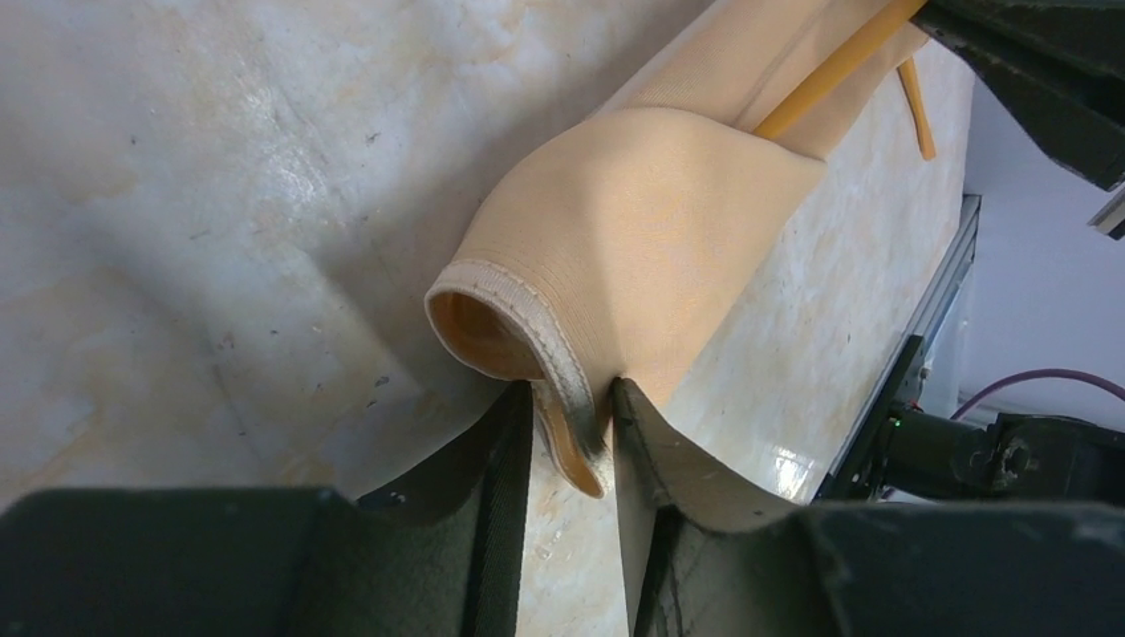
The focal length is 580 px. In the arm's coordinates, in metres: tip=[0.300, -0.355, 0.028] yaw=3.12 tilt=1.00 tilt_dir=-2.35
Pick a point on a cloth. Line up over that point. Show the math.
Cloth: at (626, 226)
Where the gripper would land: (539, 382)
Gap right in the image: about 0.004 m
Gap up in the image: about 0.043 m
Image right, in the arm's axes = (cos(yaw), sin(yaw)) = (cos(3.12), sin(3.12)) = (-1.000, 0.022)
Image up, in the arm's axes = (-sin(yaw), cos(yaw)) = (-0.022, -1.000)
Move = gap right * image right + gap up * image up = 0.004 * (-1.000, 0.022) + 0.043 * (-0.022, -1.000) = (-0.005, -0.043) m
New position = tip + move = (0.300, -0.355) + (-0.005, -0.043) = (0.295, -0.398) m
Length of the move = sqrt((-0.005)^2 + (-0.043)^2) = 0.043 m
Lined up to begin with (within 0.02 m)? 0.043 >= 0.02, so no
